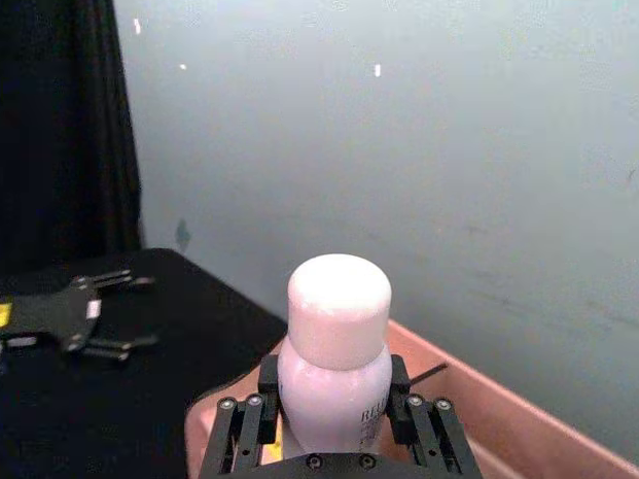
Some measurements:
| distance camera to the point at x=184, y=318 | 0.62 m. |
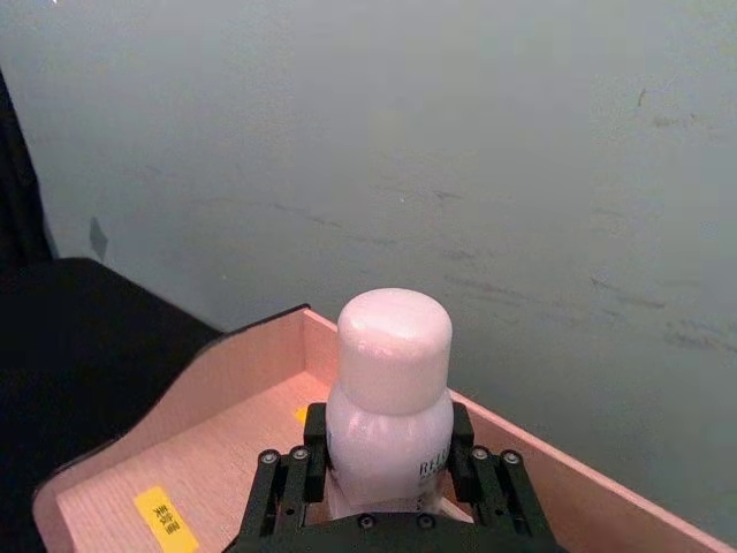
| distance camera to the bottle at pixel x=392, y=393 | 0.13 m. |
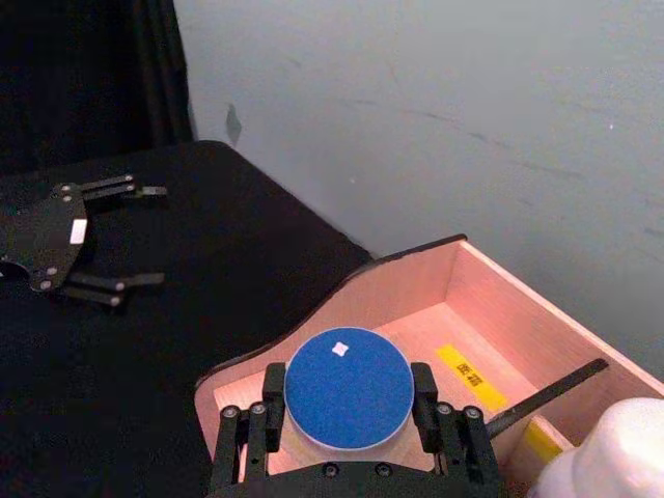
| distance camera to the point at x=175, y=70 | 0.81 m. |
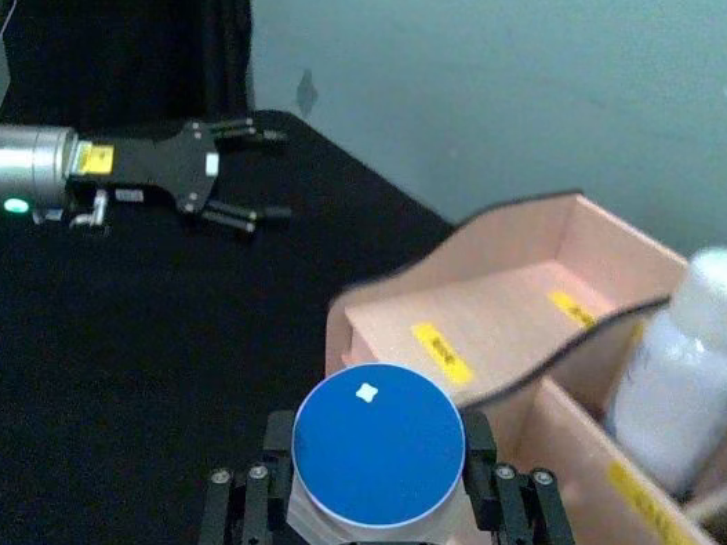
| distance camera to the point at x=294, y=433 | 0.15 m. |
